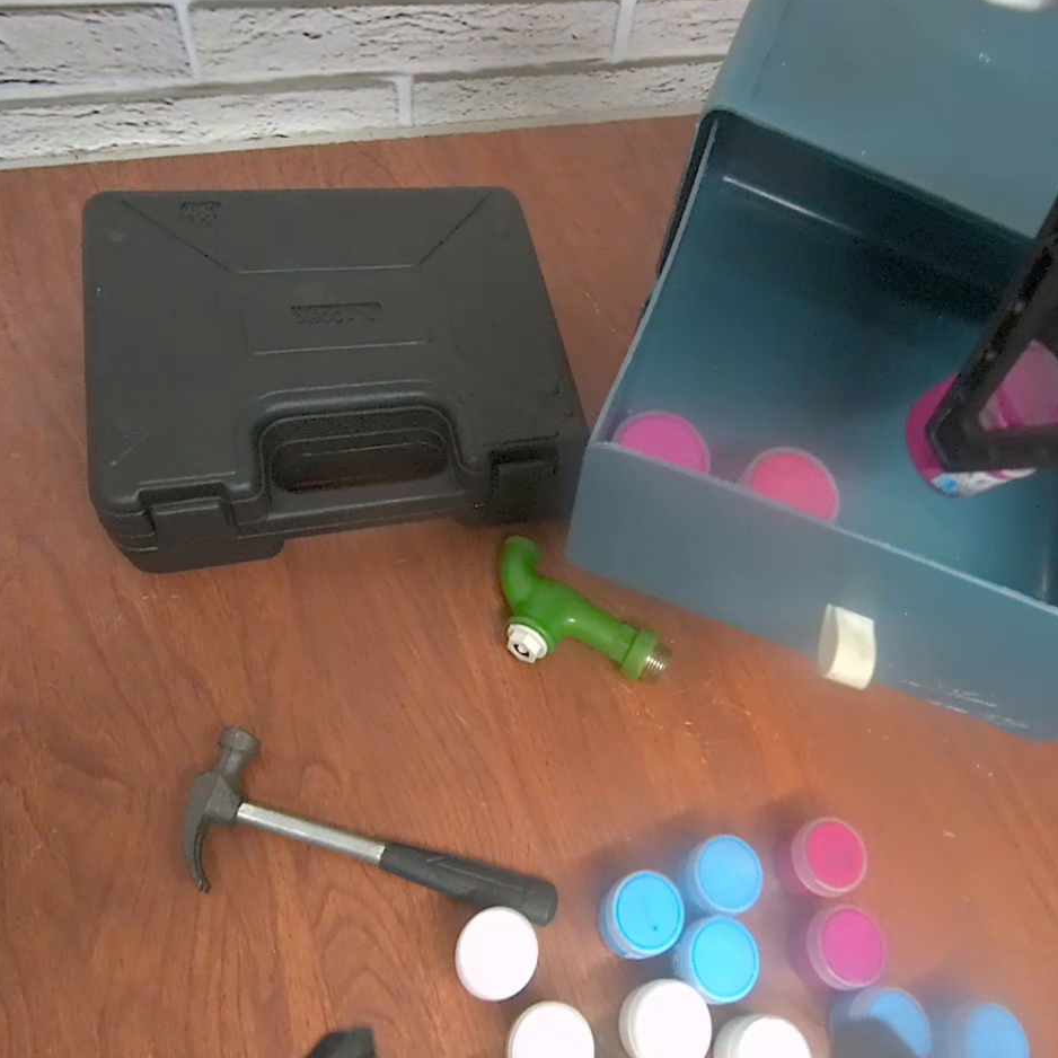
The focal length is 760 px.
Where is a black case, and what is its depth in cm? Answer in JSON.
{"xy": [329, 379], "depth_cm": 37.4}
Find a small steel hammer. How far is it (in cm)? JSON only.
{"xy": [473, 882], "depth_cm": 34.7}
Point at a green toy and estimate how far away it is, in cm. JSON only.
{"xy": [548, 614], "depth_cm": 39.4}
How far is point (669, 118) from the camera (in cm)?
60.5
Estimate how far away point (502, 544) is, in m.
0.429
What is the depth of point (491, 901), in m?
0.349
